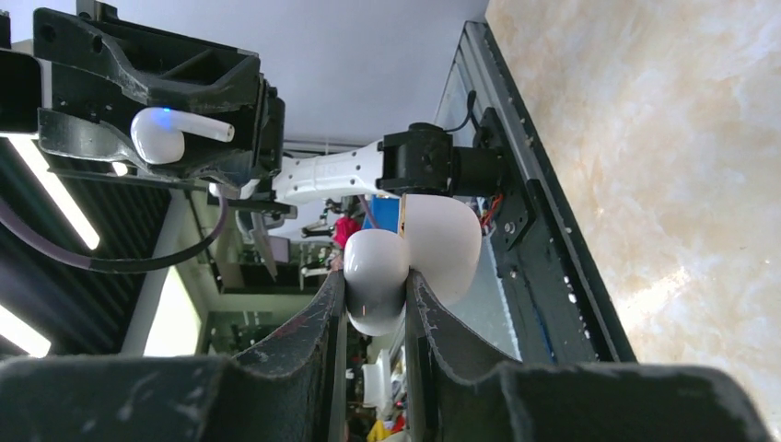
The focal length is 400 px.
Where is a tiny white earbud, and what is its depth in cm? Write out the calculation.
Location: (158, 124)
Opposite edges: (180, 157), (183, 111)
Apparent size = √((183 − 180)² + (157 − 111)²) = 46 px
Real size ≈ 1.5 cm
Depth = focal length × real size / apparent size = 400 × 1.5 / 46 = 13.0 cm
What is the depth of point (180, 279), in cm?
435.0
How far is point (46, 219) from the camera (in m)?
2.709
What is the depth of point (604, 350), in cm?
32.5
